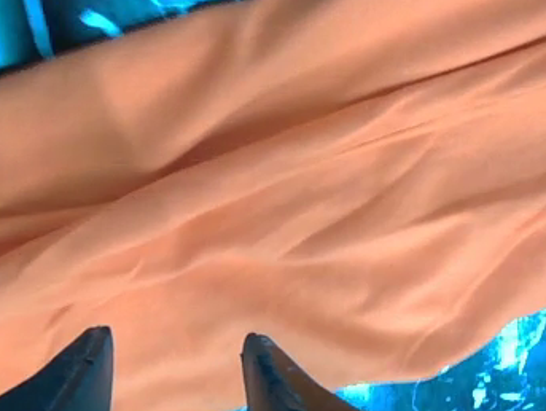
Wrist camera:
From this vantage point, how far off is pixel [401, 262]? Approx. 24.4 cm
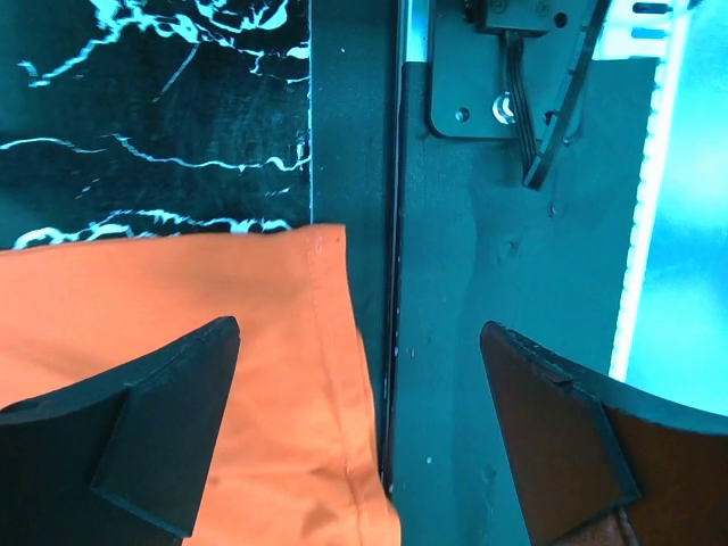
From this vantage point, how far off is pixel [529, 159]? Approx. 19.2 cm
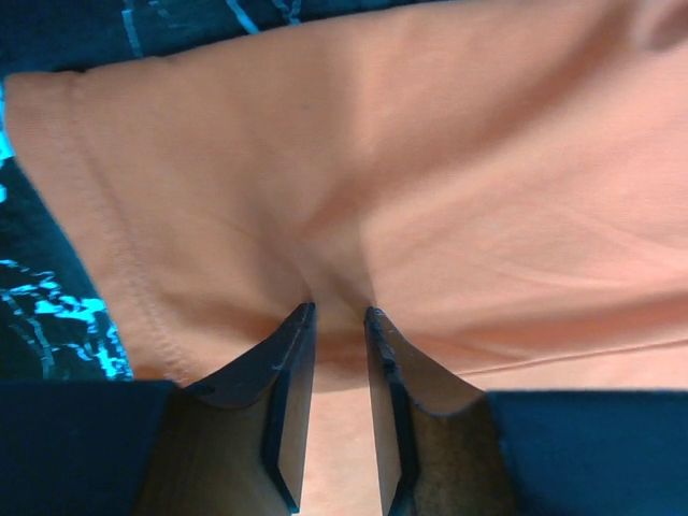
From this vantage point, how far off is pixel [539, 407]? Approx. 3.3 cm
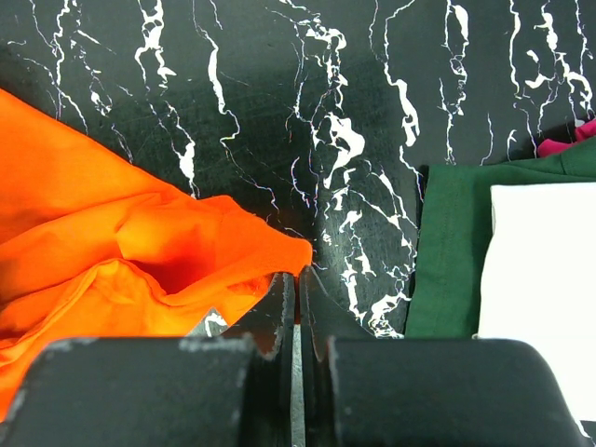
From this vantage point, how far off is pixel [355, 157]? Approx. 29.0 cm
